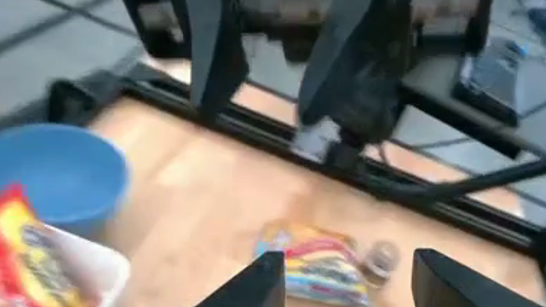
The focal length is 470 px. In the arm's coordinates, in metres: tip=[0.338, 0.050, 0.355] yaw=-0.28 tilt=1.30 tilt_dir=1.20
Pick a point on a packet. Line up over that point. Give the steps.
Packet: pixel (324, 280)
Spot straight below the gripper: below the picture
Gap right in the picture ≈ 0.114 m
Gap up in the picture ≈ 0.288 m
Picture right, in the arm's axes = (cos(yaw), sin(yaw)) = (cos(-0.28), sin(-0.28)) = (0.961, -0.276)
Picture up, in the arm's axes = (-sin(yaw), cos(yaw)) = (0.276, 0.961)
Move = gap right × picture right + gap up × picture up = 0.114 × (0.961, -0.276) + 0.288 × (0.276, 0.961) = (0.189, 0.245) m
Target = tip + move = (0.338, 0.050) + (0.189, 0.245) = (0.527, 0.295) m
Distance to move = √(0.189² + 0.245²) = 0.309 m
Lined up before moving (within 0.02 m)? 0.309 ≥ 0.02, so no
